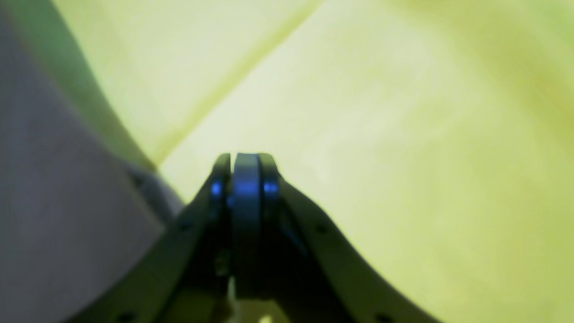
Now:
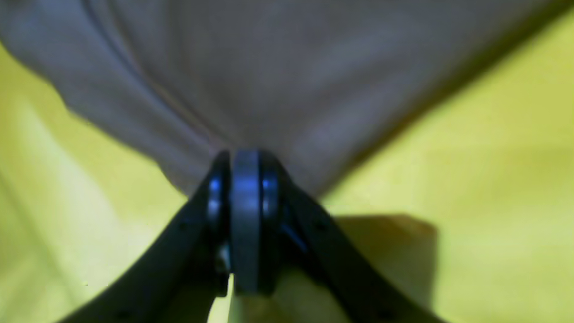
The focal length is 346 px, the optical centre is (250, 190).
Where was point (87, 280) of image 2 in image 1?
out of view
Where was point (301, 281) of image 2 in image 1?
on the gripper
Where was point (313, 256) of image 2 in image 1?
on the gripper
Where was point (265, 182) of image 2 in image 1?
on the gripper
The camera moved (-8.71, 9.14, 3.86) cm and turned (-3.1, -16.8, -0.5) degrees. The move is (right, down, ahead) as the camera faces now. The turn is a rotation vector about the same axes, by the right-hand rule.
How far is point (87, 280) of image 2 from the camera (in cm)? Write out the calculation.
Match in image 1: out of view, so can't triangulate
Depth: about 15.2 cm
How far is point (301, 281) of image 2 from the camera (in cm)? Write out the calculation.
Match in image 1: it moves with the camera, so can't triangulate
Depth: about 8.2 cm
